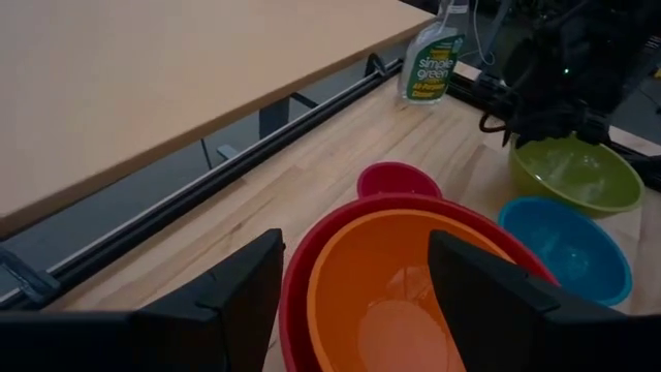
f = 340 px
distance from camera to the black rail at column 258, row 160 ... 52.2 cm
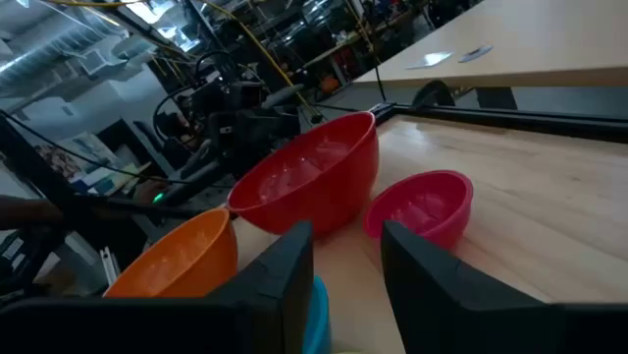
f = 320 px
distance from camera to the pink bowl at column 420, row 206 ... 35.5 cm
